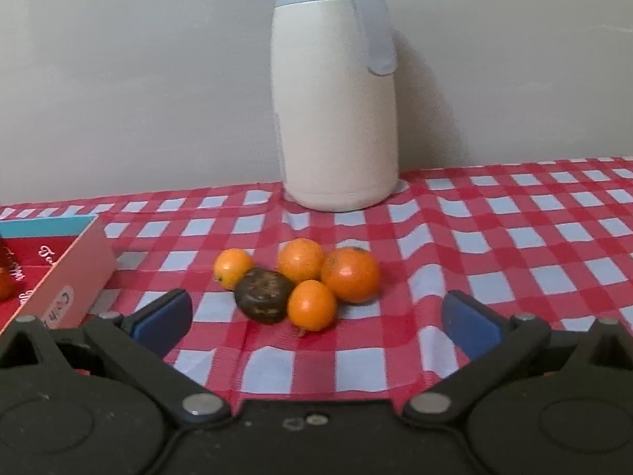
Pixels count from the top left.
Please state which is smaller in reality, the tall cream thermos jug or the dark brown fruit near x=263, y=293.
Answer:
the dark brown fruit
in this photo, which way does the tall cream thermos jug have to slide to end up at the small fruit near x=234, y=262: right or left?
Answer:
left
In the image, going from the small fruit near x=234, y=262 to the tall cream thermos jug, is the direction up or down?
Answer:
up
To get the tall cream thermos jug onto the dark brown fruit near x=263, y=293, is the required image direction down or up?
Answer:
down
